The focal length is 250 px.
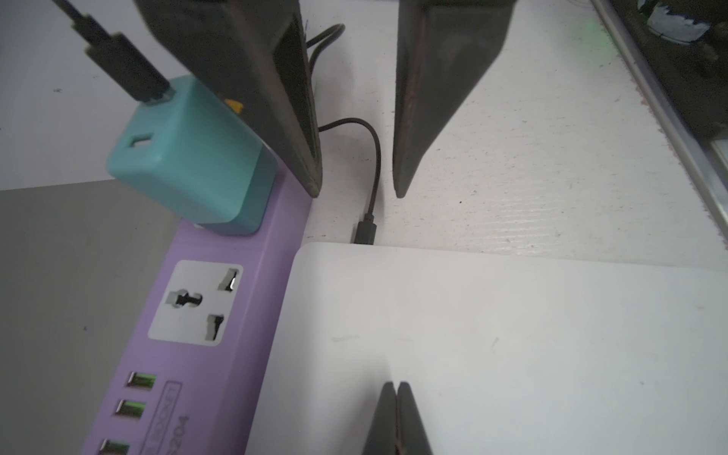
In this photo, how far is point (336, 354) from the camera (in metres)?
0.110

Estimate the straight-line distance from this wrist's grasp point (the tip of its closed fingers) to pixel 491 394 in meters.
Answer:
0.045

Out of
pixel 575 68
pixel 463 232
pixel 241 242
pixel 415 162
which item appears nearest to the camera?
pixel 415 162

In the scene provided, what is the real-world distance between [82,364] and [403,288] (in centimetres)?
16.4

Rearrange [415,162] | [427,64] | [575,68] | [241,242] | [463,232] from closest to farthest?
1. [427,64]
2. [415,162]
3. [241,242]
4. [463,232]
5. [575,68]

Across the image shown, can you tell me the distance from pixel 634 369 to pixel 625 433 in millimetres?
22

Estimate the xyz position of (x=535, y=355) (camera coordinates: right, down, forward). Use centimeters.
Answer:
(6.4, 4.5, 10.4)

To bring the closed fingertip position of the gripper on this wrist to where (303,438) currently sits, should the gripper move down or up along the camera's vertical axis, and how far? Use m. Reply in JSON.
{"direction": "down", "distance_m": 0.024}

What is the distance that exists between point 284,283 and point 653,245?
0.610 ft

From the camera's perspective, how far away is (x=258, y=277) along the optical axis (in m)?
0.109

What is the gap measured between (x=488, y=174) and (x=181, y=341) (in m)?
0.169

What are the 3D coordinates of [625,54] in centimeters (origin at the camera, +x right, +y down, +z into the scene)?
(17.0, -12.0, 17.6)

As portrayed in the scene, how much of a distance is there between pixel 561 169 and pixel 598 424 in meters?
0.118

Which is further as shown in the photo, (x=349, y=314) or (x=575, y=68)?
(x=575, y=68)

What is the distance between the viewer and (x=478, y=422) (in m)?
0.097

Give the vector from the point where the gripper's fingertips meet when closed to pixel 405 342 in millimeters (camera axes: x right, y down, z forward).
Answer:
(11, -8, 14)

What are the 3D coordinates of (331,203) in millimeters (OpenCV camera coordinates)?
(-28, -19, 152)

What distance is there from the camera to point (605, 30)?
0.615 feet

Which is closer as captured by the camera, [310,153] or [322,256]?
[310,153]

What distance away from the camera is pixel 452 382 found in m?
0.103

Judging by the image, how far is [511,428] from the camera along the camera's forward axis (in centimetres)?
9.6

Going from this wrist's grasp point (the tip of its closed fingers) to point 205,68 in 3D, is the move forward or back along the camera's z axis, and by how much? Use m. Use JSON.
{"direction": "back", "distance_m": 0.037}

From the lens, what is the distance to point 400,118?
79 millimetres

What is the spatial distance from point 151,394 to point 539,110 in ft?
0.794

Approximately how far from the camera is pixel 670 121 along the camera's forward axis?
0.153 meters

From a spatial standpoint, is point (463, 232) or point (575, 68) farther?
point (575, 68)

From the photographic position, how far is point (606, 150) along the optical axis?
5.92 inches
